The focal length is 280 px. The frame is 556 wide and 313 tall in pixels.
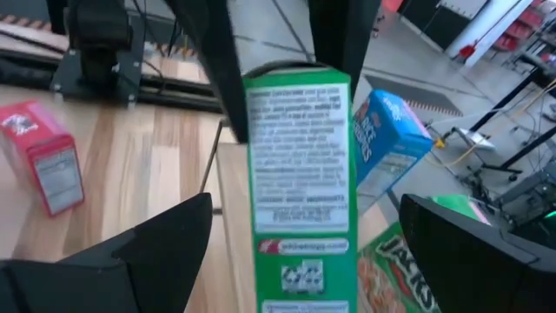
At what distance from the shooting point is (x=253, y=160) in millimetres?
105

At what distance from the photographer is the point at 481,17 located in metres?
4.55

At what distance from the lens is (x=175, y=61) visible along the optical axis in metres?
0.66

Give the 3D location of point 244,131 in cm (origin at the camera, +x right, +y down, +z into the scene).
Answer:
(-1.4, -1.0, 10.5)

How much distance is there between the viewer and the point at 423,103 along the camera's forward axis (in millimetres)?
3537

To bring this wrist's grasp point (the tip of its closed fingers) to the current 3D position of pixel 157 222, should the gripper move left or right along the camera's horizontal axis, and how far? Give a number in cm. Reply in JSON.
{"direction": "left", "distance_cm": 4.5}

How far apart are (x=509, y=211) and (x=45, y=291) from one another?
3433 millimetres

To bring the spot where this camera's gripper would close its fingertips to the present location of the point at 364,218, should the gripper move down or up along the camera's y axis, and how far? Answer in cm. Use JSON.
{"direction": "down", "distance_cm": 5.3}

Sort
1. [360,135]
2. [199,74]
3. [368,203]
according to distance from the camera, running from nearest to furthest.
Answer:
1. [360,135]
2. [368,203]
3. [199,74]

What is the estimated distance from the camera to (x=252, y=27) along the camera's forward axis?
3190 mm

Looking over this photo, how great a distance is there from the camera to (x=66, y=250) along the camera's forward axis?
12.93 inches

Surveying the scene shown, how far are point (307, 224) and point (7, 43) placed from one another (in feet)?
2.24

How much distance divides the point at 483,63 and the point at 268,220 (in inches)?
268.77

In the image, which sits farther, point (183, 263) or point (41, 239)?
point (41, 239)

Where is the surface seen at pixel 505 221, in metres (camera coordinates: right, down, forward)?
(2.049, 0.576, 2.537)

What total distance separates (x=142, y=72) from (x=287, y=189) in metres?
0.57

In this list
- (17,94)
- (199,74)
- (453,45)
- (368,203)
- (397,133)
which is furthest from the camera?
(453,45)

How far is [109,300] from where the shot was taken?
0.171 ft

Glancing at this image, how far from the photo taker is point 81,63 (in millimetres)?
469

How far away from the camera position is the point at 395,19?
5442 mm

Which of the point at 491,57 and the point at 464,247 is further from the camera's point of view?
the point at 491,57

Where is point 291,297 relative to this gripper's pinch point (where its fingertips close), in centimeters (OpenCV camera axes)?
(-0.6, 3.7, 0.1)

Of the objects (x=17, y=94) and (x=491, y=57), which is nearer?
(x=17, y=94)

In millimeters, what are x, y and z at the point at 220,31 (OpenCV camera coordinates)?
(-19, -40, 89)

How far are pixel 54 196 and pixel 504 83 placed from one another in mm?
6948

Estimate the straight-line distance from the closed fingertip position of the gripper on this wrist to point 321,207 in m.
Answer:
0.007

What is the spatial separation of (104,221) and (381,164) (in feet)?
1.16
